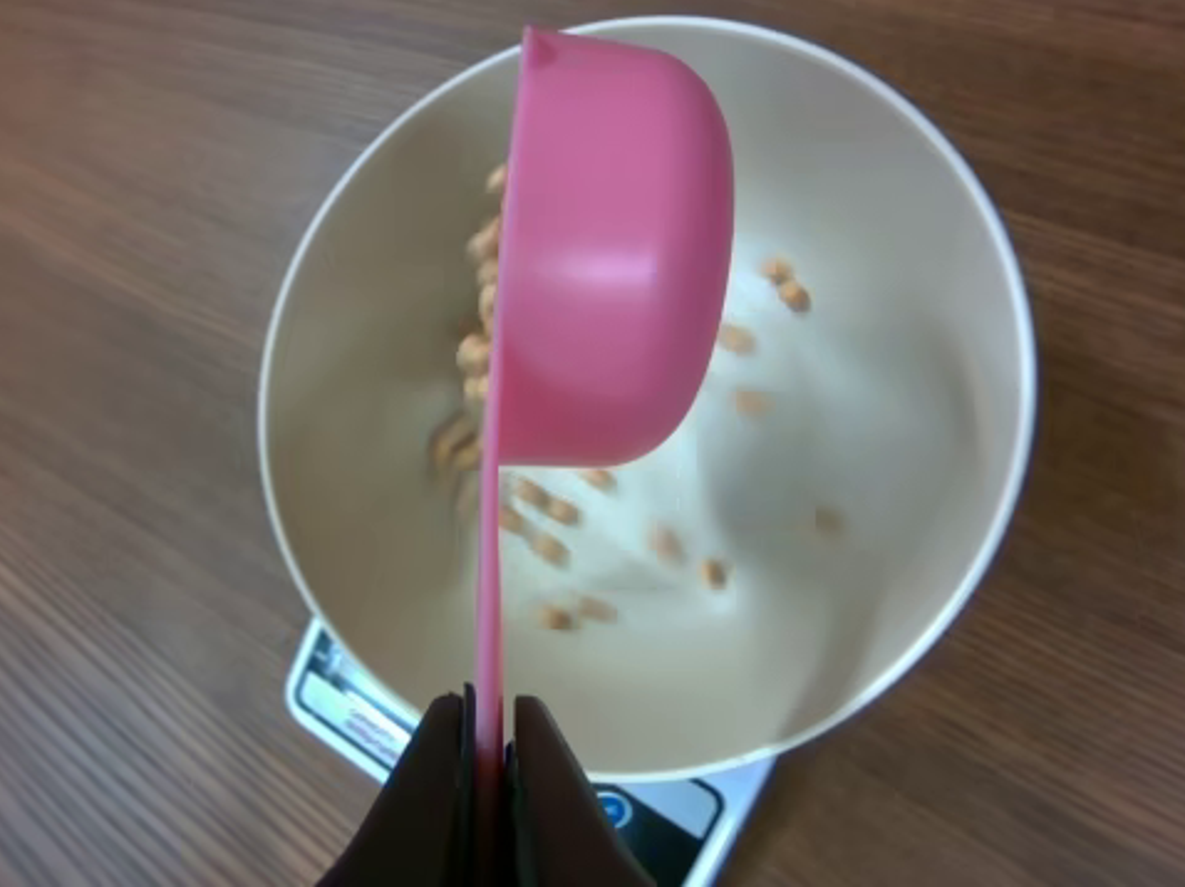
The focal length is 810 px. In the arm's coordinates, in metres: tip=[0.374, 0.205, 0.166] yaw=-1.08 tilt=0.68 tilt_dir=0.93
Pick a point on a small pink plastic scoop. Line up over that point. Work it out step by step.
Small pink plastic scoop: pixel (623, 172)
Going straight down, the gripper lands at: (646, 653)
Offset right in the picture: about 0.017 m (as if seen from straight overhead; perspective puts the point's pixel left of the landing spot)
Offset up in the picture: about 0.072 m
Picture right, in the arm's axes = (cos(yaw), sin(yaw)) = (cos(-1.08), sin(-1.08)) = (0.471, -0.882)
Picture up, in the arm's axes = (-sin(yaw), cos(yaw)) = (0.882, 0.471)
Move = offset right * picture right + offset up * picture up = 0.017 * (0.471, -0.882) + 0.072 * (0.882, 0.471) = (0.072, 0.019) m
Goal = tip + move = (0.374, 0.205) + (0.072, 0.019) = (0.446, 0.224) m
Distance to move = sqrt(0.072^2 + 0.019^2) = 0.074 m
Lined up already (within 0.02 m)? 0.074 >= 0.02, so no
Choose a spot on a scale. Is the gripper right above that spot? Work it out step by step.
Scale: pixel (678, 821)
Going straight down, the gripper lands at: (646, 653)
Offset right in the picture: about 0.003 m
Offset up in the picture: about -0.049 m
Picture right, in the arm's axes = (cos(yaw), sin(yaw)) = (cos(-1.08), sin(-1.08)) = (0.471, -0.882)
Picture up, in the arm's axes = (-sin(yaw), cos(yaw)) = (0.882, 0.471)
Move = offset right * picture right + offset up * picture up = 0.003 * (0.471, -0.882) + (-0.049) * (0.882, 0.471) = (-0.042, -0.026) m
Goal = tip + move = (0.374, 0.205) + (-0.042, -0.026) = (0.332, 0.179) m
Distance to move = sqrt((-0.042)^2 + (-0.026)^2) = 0.049 m
Lined up (within 0.02 m)? 0.049 >= 0.02, so no
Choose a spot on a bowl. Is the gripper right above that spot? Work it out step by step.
Bowl: pixel (841, 491)
Going straight down, the gripper lands at: (646, 653)
Offset right in the picture: about 0.050 m
Offset up in the picture: about 0.042 m
Picture right, in the arm's axes = (cos(yaw), sin(yaw)) = (cos(-1.08), sin(-1.08)) = (0.471, -0.882)
Picture up, in the arm's axes = (-sin(yaw), cos(yaw)) = (0.882, 0.471)
Move = offset right * picture right + offset up * picture up = 0.050 * (0.471, -0.882) + 0.042 * (0.882, 0.471) = (0.061, -0.024) m
Goal = tip + move = (0.374, 0.205) + (0.061, -0.024) = (0.435, 0.181) m
Distance to move = sqrt(0.061^2 + (-0.024)^2) = 0.066 m
Lined up (within 0.02 m)? 0.066 >= 0.02, so no
